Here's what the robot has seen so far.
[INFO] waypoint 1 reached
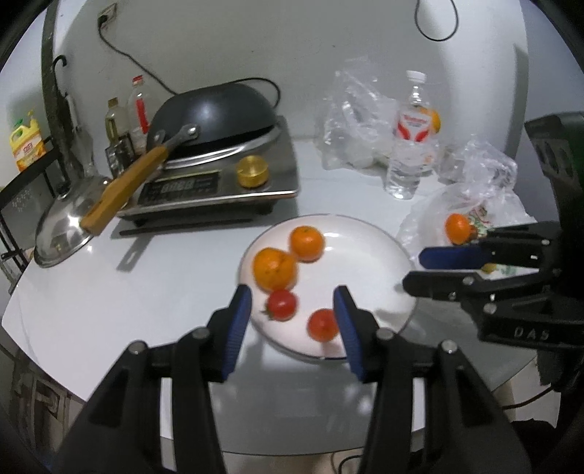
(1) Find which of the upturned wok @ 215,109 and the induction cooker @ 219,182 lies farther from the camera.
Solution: The upturned wok.
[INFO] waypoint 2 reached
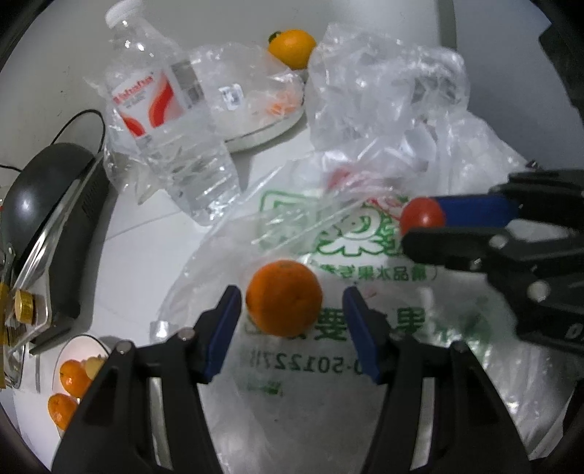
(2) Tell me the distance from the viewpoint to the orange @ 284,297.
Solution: 109 millimetres.
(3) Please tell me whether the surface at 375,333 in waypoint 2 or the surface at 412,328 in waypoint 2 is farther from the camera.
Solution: The surface at 412,328 in waypoint 2.
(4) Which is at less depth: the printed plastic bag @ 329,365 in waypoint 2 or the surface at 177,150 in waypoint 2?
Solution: The printed plastic bag @ 329,365 in waypoint 2.
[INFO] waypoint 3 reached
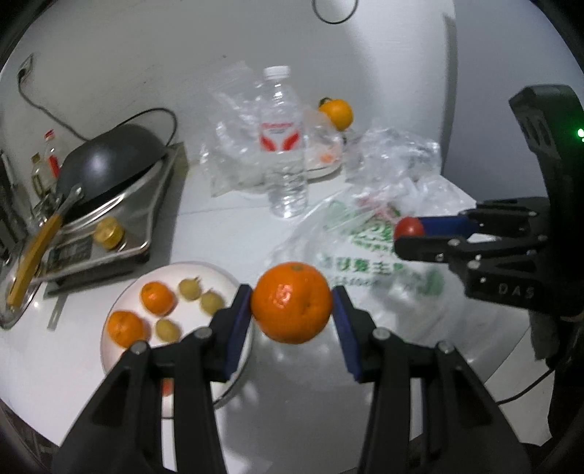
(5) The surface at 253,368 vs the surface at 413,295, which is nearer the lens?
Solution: The surface at 253,368.
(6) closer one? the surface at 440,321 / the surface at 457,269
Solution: The surface at 457,269.
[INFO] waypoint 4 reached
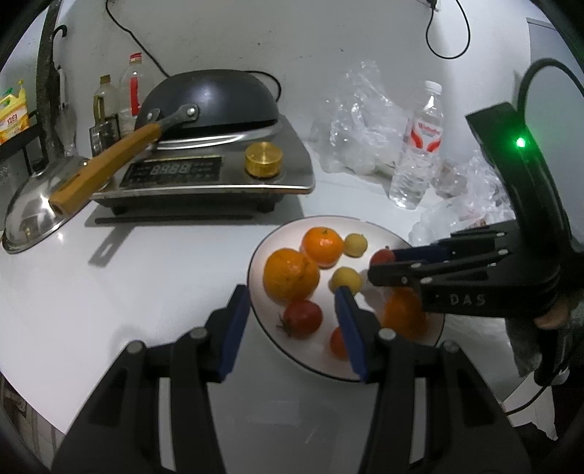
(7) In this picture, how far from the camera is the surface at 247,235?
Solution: 257 millimetres.
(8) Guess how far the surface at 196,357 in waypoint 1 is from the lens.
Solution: 62 millimetres.
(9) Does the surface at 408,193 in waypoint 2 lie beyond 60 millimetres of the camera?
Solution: Yes.
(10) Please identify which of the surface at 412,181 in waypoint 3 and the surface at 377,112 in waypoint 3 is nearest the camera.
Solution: The surface at 412,181 in waypoint 3.
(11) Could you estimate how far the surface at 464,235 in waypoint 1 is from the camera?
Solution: 247 millimetres.
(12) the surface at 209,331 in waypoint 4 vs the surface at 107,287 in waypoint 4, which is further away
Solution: The surface at 107,287 in waypoint 4.
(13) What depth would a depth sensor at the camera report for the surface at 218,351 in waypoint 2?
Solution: 78 millimetres.
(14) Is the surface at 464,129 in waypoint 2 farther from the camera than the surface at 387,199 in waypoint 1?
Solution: No.
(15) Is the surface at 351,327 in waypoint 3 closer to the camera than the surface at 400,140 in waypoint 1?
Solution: Yes.
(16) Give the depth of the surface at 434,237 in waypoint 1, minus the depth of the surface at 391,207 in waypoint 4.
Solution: -124 millimetres.
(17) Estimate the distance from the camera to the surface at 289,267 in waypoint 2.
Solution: 120 millimetres.
